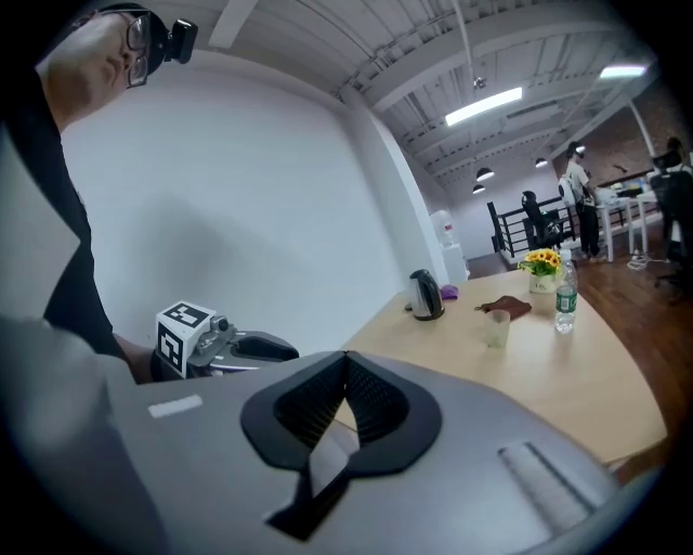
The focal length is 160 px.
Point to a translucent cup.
497,326
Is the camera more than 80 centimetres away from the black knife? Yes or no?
No black knife visible.
